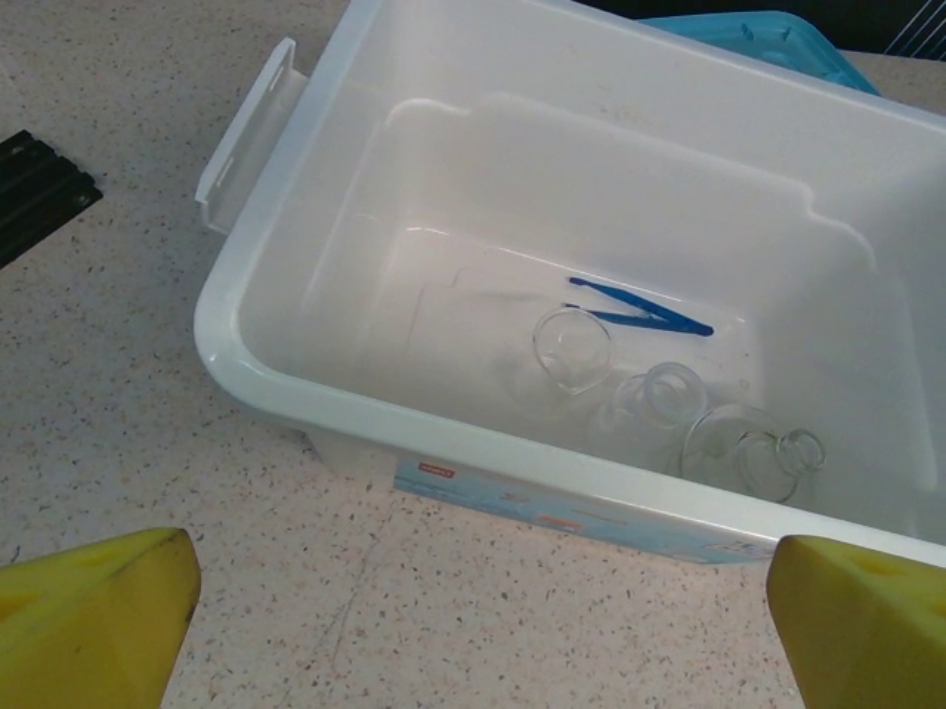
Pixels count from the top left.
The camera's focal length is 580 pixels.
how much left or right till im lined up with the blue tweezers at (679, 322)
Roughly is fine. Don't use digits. One hundred forty-one millimetres right.
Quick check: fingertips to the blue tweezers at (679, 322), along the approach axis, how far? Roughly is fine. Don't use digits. Three hundred fourteen millimetres.
